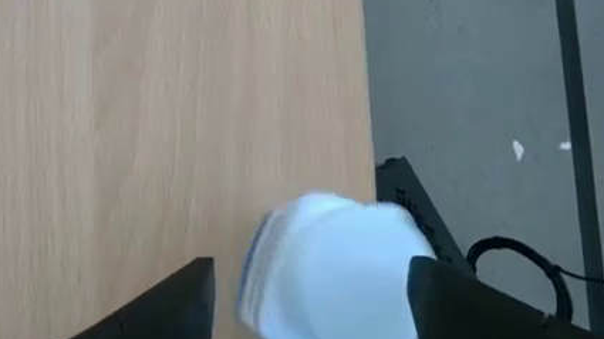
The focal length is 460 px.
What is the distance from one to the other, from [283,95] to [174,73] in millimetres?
48

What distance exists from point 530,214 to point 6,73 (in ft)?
4.693

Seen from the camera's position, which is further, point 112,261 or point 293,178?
point 293,178

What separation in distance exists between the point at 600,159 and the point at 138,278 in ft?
5.263

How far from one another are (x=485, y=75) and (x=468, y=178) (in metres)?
0.304

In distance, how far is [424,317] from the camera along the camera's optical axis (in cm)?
9.7

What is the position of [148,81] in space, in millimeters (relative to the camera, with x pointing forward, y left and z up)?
(188, 64, 36)

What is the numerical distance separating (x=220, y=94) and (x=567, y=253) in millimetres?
1461

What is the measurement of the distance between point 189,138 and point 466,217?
1.234m

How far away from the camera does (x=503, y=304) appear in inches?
3.12

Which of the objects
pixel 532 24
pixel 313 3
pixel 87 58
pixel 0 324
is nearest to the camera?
pixel 0 324

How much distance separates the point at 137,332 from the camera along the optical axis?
6.5 centimetres

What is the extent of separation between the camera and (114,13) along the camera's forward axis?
0.188 metres

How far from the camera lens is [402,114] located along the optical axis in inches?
50.96

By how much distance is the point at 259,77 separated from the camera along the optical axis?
20.2 centimetres

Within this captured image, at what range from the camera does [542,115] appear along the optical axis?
1.422 m

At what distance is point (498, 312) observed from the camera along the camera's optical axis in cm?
7.6

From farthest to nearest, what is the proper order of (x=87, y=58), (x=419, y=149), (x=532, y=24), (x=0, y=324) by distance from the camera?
(x=532, y=24) > (x=419, y=149) > (x=87, y=58) > (x=0, y=324)

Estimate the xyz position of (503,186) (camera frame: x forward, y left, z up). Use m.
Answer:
(1.354, -0.571, -0.050)

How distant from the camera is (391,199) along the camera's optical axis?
25.55 inches

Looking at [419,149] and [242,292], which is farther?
[419,149]

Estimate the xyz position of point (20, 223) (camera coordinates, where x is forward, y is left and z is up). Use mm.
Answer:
(167, 108, -21)

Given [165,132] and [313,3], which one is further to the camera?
[313,3]
